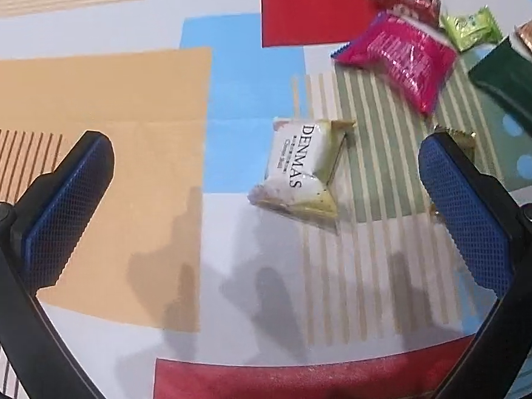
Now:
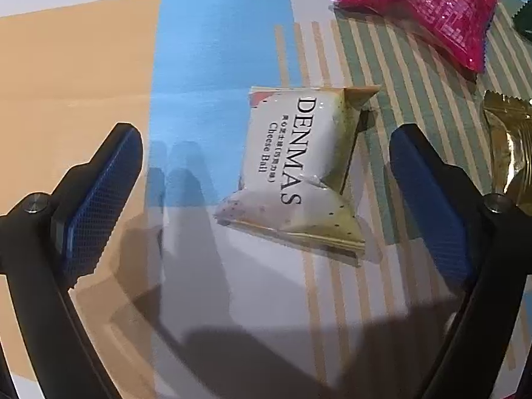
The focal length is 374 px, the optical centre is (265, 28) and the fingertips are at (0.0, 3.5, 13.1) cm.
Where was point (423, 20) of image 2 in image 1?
[392, 76]
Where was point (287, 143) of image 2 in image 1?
[295, 151]
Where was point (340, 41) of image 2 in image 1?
[337, 88]
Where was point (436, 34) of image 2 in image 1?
[401, 86]
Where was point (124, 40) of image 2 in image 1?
[185, 81]
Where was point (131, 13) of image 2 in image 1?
[190, 62]
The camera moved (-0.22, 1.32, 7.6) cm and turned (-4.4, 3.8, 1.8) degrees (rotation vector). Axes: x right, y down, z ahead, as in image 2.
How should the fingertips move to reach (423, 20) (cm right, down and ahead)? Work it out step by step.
In image 1: (392, 76)
Lens distortion: small
Corrected for the turn = (392, 76) rotated by (4.4, -3.8, -1.8) degrees = (365, 43)
Parallax in x = 365 - 423 = -58 px
Pixels from centre = 365 - 265 = 100 px
Depth = (focal length · move right - pixels from centre · move ahead) / parallax = (374 · (-0.22) - 100 · 7.6) / (-58) = (-82.28 - 760) / (-58) = -842.28 / (-58) = 14.5 cm
Right of the camera ≈ 6.5 cm
Down from the camera ≈ -0.3 cm
Offset = (right, down, depth) - fingertips = (6.5, -0.3, 14.5) - (0.0, 3.5, 13.1) = (6.5, -3.8, 1.4) cm
Would closing now pinch that exact spot? no
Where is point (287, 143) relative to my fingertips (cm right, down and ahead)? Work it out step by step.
In image 1: (295, 151)
Lens distortion: too large to triangulate
Depth by eye ≈ 10.6 cm
Right of the camera = (x - centre x) · depth / focal length = (287 - 265) · 10.6 / 374 = 0.6 cm
Down from the camera = (y - centre y) · depth / focal length = (143 - 28) · 10.6 / 374 = 3.3 cm
Offset = (right, down, depth) - fingertips = (0.6, 3.3, 10.6) - (0.0, 3.5, 13.1) = (0.6, -0.2, -2.5) cm
Would closing now pinch that exact spot? yes
